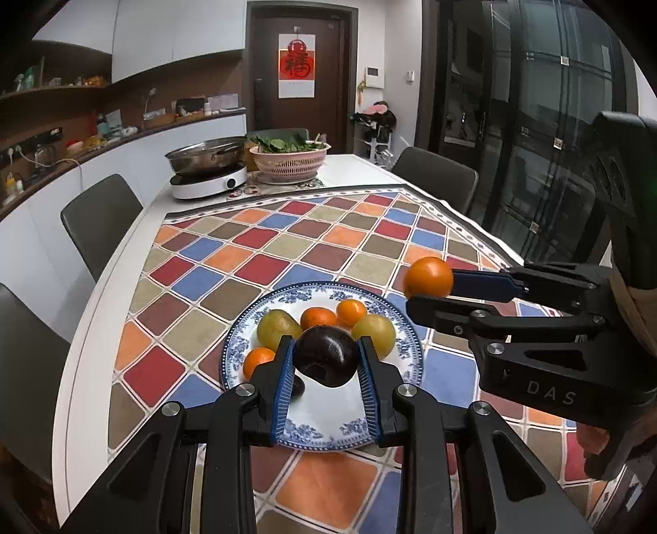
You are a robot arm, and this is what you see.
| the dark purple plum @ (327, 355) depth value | 10.3cm |
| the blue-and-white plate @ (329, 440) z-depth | 18.6cm |
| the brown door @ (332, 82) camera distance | 182.5cm |
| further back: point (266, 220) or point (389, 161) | Point (389, 161) |
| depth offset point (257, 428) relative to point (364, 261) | -34.6cm |
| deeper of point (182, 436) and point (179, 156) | Point (179, 156) |
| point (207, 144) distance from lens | 69.9cm |
